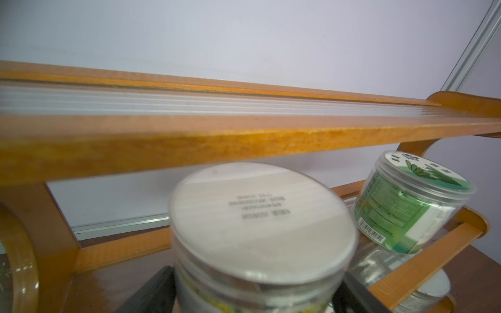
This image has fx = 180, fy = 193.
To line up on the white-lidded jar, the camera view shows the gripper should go up.
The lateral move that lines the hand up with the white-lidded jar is 4 mm to the right.
